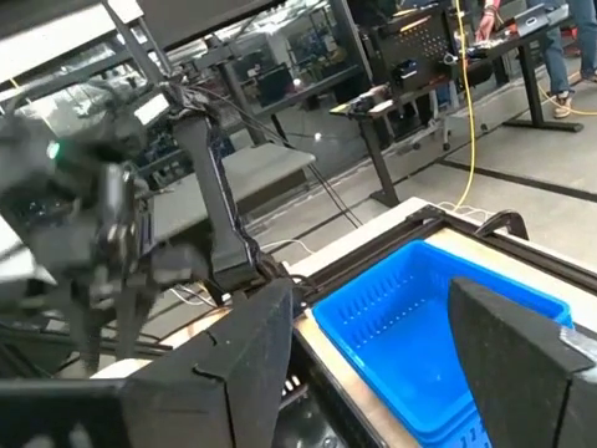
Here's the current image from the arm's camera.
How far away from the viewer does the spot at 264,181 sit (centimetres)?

It's roughly 117.4 centimetres from the lens.

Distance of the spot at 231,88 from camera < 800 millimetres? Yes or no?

No.

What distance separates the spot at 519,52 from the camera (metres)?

Approximately 3.042 metres.

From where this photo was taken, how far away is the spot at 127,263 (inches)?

About 15.5 inches from the camera.

